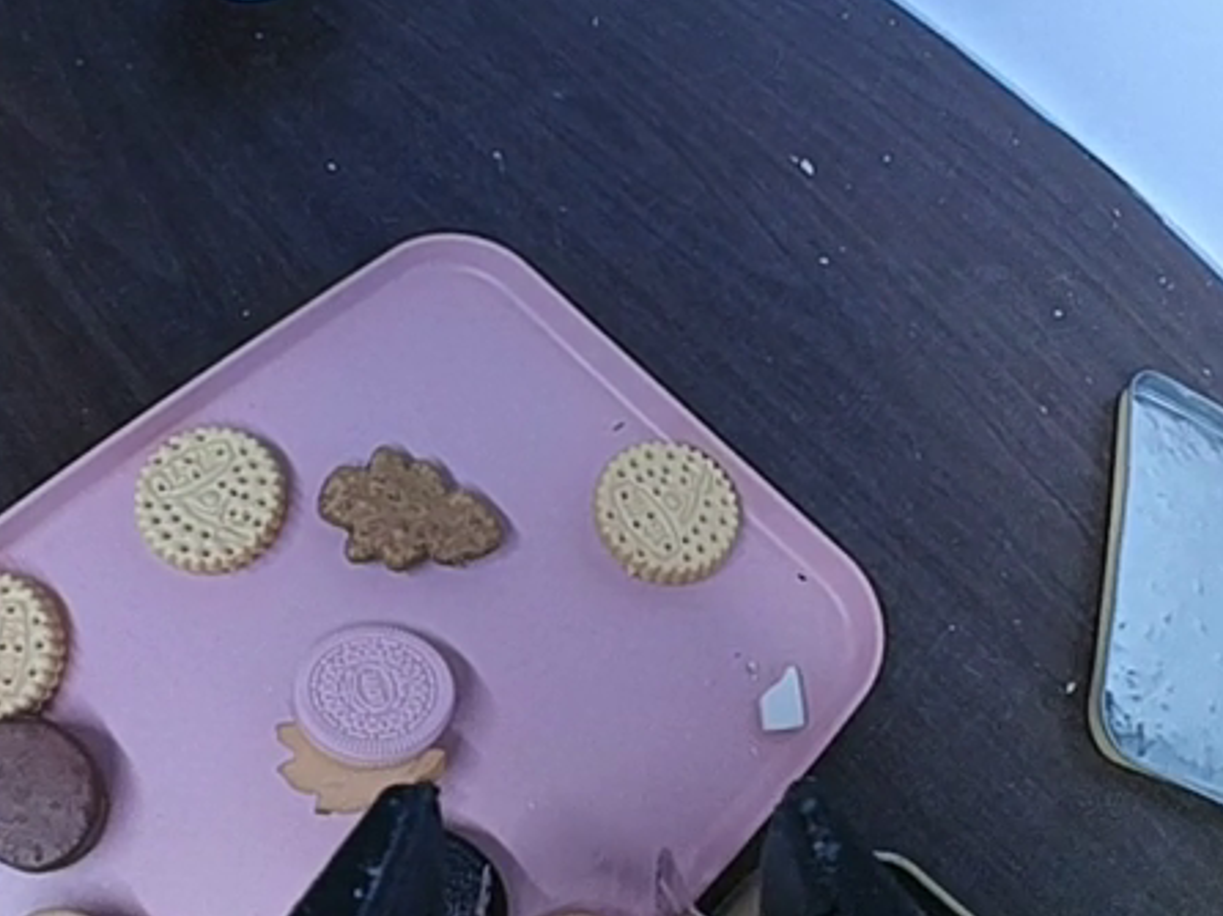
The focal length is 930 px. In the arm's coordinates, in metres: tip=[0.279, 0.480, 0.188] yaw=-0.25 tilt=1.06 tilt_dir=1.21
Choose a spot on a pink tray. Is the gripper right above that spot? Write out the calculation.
Pink tray: pixel (607, 739)
Spot straight below the gripper: (489, 879)
Error right in the image: about 0.034 m
Error up in the image: about 0.044 m
Image right, in the arm's axes = (cos(yaw), sin(yaw)) = (cos(-0.25), sin(-0.25)) = (0.969, -0.247)
Image up, in the arm's axes = (-sin(yaw), cos(yaw)) = (0.247, 0.969)
Move = error right * image right + error up * image up = 0.034 * (0.969, -0.247) + 0.044 * (0.247, 0.969) = (0.044, 0.034) m
Goal = tip + move = (0.279, 0.480) + (0.044, 0.034) = (0.323, 0.514) m
Length of the move = sqrt(0.044^2 + 0.034^2) = 0.056 m
Lined up (within 0.02 m)? 0.056 >= 0.02, so no
